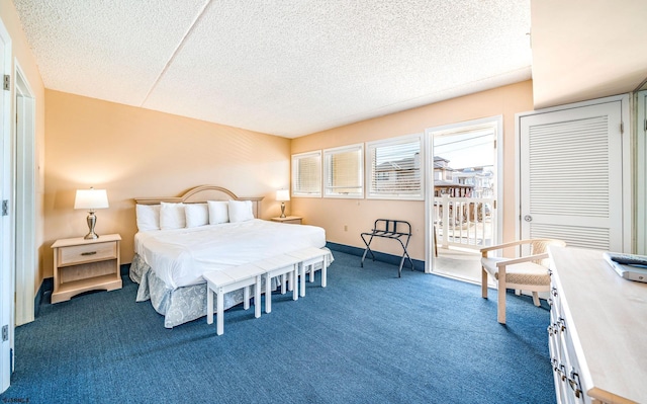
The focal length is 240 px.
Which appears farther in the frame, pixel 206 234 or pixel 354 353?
pixel 206 234

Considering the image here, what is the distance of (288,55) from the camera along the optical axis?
2436mm

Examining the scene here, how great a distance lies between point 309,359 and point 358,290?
142cm

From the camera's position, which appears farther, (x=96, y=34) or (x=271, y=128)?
(x=271, y=128)

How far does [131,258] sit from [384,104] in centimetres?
466

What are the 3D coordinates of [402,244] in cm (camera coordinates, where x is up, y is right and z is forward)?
(-70, 130, 397)

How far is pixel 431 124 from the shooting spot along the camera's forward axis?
12.3 ft

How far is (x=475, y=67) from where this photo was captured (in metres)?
2.66

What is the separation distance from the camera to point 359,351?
194 cm

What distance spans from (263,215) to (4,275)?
4.15m

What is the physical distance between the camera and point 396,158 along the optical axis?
4219 mm

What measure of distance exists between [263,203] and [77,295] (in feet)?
10.9

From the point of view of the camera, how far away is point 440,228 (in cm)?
552

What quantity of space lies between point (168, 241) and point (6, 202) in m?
1.46

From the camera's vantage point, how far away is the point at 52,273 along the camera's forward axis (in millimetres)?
3143

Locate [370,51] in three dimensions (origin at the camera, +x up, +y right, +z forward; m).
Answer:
(1.48, 0.46, 2.38)

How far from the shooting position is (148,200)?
3.93 meters

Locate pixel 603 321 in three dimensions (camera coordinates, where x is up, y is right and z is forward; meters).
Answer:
(-0.41, 0.96, 0.83)

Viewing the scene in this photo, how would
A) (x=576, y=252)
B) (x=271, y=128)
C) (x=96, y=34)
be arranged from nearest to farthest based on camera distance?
(x=576, y=252)
(x=96, y=34)
(x=271, y=128)

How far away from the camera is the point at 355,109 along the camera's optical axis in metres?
4.08

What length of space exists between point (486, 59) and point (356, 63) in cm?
134

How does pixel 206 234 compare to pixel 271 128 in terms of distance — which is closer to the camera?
pixel 206 234

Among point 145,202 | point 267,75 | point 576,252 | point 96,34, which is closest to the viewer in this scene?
point 576,252
